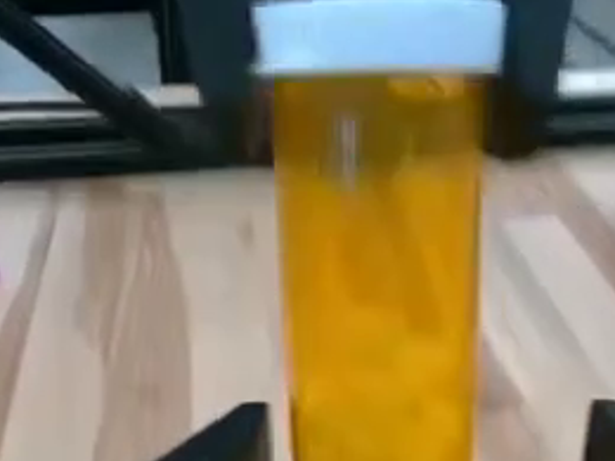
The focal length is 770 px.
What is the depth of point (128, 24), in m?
0.922
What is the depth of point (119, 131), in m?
0.598
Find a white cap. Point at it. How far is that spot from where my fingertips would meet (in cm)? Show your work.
Where the fingertips would meet: pixel (436, 434), depth ~ 10.9 cm
White cap: pixel (400, 29), depth ~ 8.0 cm
Ahead = object depth - fingertip depth = 8.0 - 10.9 = -2.9 cm
Right of the fingertips ~ -0.6 cm
Down from the fingertips ~ -4.7 cm
Distance = sqrt(ahead**2 + right**2 + down**2) = sqrt((-2.9)**2 + (-0.6)**2 + (-4.7)**2) = 5.6 cm
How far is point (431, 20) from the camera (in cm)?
8.0
